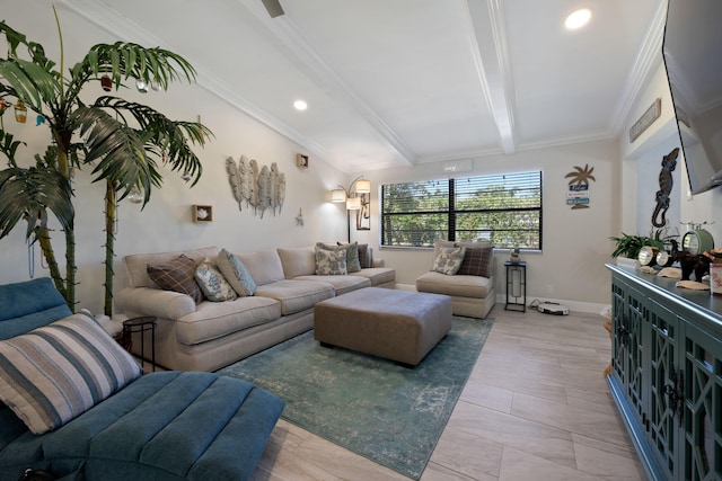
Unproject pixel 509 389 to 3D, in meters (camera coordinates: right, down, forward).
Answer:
(1.02, 1.02, 1.98)

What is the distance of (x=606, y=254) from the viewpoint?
148 inches

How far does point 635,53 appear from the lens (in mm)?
2416

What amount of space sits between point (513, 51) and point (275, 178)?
309cm

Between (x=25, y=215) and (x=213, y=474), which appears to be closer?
(x=213, y=474)

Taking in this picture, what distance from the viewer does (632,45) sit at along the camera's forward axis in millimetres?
2344

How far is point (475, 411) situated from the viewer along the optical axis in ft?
5.70

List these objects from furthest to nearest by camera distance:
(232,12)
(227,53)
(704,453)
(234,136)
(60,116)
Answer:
(234,136)
(227,53)
(232,12)
(60,116)
(704,453)

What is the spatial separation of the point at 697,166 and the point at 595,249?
2.80m

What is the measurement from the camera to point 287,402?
1848mm

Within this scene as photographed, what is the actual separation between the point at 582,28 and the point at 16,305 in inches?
154

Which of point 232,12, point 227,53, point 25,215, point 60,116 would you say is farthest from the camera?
point 227,53

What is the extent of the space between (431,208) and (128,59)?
172 inches

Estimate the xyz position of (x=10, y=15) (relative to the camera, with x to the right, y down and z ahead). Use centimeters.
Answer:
(-244, -157, 202)

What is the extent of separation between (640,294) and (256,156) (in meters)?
3.93

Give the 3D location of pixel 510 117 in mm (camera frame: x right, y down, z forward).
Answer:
(1734, -1426, 3357)

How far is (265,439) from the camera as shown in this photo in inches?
49.9

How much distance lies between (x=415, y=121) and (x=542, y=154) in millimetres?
1893

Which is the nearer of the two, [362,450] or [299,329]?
[362,450]

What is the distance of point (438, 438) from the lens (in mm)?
1512

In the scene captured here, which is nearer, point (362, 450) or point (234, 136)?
point (362, 450)

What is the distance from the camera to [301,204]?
4641mm

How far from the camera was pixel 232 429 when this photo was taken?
1202 mm
